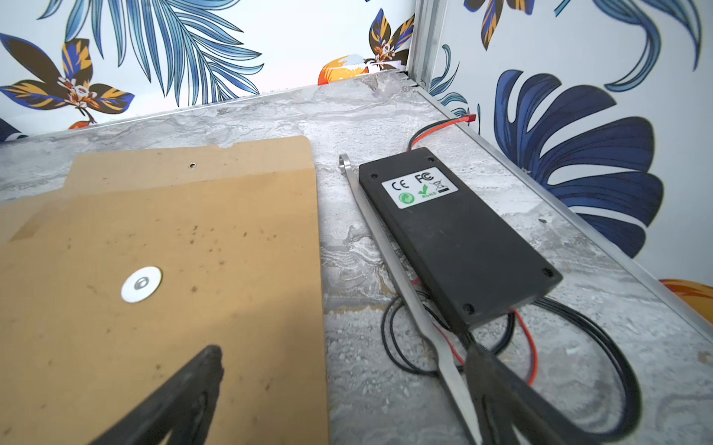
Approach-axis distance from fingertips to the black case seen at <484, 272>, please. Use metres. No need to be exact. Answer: ~0.06 metres
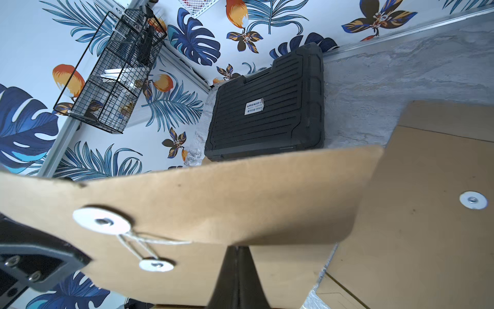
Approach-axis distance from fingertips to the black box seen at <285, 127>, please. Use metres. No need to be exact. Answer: ~0.33 metres
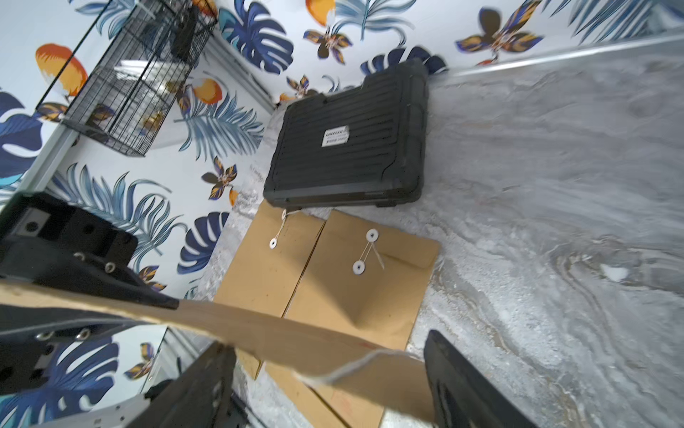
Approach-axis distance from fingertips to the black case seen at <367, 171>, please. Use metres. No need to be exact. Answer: ~0.36 metres
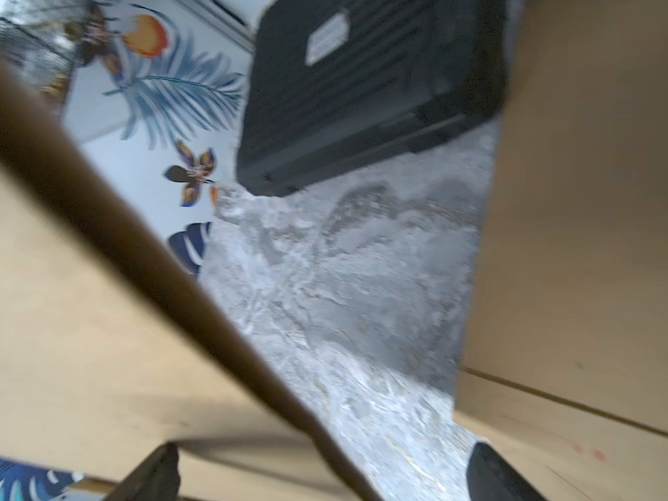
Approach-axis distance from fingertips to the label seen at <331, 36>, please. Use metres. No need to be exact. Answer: ~0.40 metres
